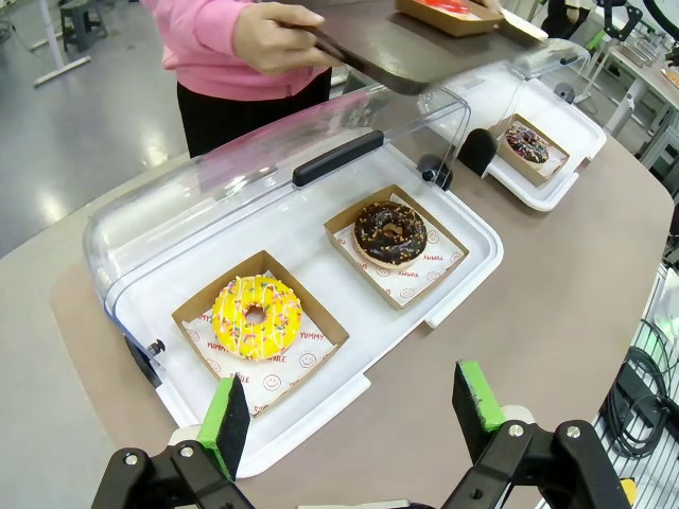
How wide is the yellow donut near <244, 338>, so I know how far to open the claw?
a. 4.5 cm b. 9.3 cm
b
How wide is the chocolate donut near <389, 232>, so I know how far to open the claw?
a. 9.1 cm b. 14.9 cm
a
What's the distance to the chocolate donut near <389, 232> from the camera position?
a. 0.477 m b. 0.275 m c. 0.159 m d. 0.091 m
a
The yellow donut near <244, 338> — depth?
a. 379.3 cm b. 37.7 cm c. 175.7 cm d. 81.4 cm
b
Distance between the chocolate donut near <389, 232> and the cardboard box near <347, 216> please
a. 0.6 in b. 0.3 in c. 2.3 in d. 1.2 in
c
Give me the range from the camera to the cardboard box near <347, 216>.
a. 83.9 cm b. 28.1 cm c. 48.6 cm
c
